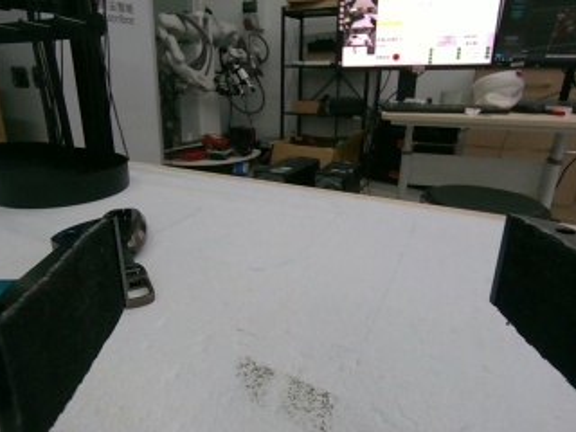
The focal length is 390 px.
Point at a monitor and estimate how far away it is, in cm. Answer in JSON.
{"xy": [396, 33], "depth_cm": 156.9}
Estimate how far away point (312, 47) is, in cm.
309.7
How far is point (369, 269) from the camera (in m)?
0.279
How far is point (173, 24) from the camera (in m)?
2.793
